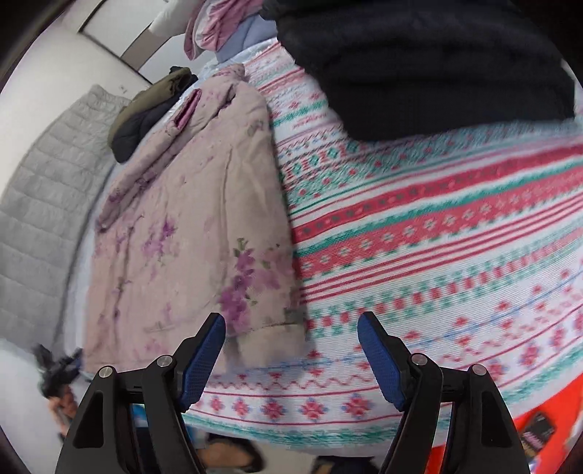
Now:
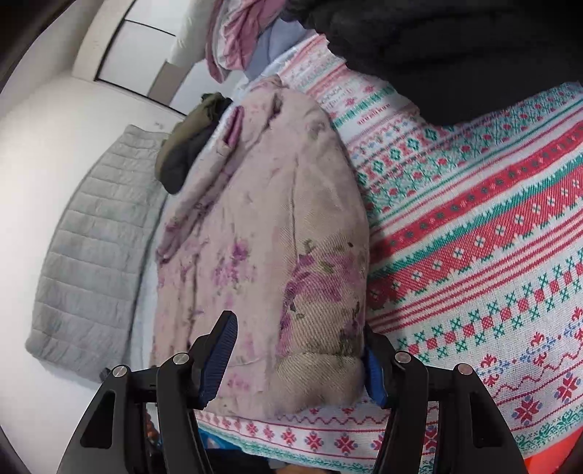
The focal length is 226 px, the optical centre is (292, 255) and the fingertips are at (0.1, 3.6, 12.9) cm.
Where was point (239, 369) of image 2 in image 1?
[156, 334]
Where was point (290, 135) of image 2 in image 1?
[231, 128]
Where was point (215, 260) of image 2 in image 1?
[146, 234]
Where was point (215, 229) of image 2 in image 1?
[151, 205]
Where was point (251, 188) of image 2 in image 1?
[187, 171]
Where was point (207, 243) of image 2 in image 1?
[142, 217]
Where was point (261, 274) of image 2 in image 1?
[183, 250]
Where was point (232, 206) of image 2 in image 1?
[169, 185]
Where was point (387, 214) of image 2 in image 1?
[293, 211]
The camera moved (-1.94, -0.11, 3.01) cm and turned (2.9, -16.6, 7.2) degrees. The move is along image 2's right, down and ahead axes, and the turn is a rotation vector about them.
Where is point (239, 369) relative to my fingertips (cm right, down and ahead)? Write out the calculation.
In image 1: (156, 334)
Lens distortion: too large to triangulate
Depth by eye ≈ 20.6 cm
Right of the camera ≈ -5.4 cm
Down from the camera ≈ 11.7 cm
Offset = (right, down, depth) − fingertips = (-5.4, 11.7, 20.6) − (0.1, 3.6, 12.9) = (-5.5, 8.1, 7.7) cm
Would closing now pinch that exact spot? no
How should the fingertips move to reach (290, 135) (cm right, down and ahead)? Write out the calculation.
In image 1: (231, 128)
Lens distortion: too large to triangulate
Depth by eye ≈ 23.9 cm
Right of the camera ≈ -0.2 cm
Down from the camera ≈ -14.1 cm
Offset = (right, down, depth) − fingertips = (-0.2, -14.1, 23.9) − (0.1, 3.6, 12.9) = (-0.3, -17.7, 11.0) cm
Would closing now pinch that exact spot? no
